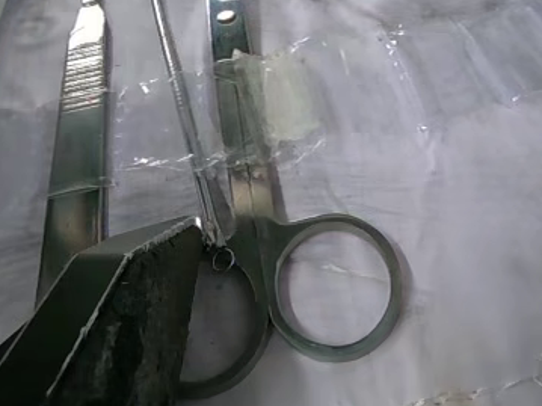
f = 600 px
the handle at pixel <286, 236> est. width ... 2.3 cm.
